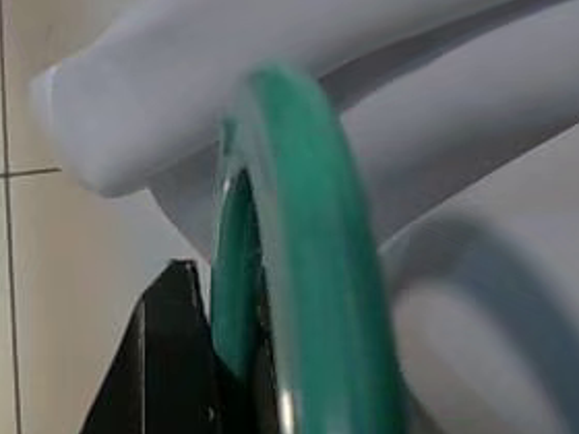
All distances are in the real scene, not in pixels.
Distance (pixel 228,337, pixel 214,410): 0.011 metres
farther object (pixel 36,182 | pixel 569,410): Pixel 36,182
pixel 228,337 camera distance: 0.084 metres
